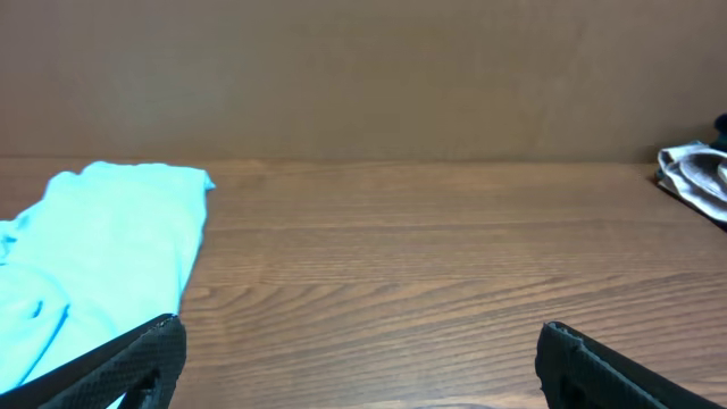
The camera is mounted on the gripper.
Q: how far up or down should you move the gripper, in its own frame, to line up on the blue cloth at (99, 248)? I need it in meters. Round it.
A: 0.13 meters down
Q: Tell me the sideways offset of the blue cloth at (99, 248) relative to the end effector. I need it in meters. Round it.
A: 0.27 meters to the left
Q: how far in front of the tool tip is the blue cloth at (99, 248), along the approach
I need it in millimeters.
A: 241 millimeters
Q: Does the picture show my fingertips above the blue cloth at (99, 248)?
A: no
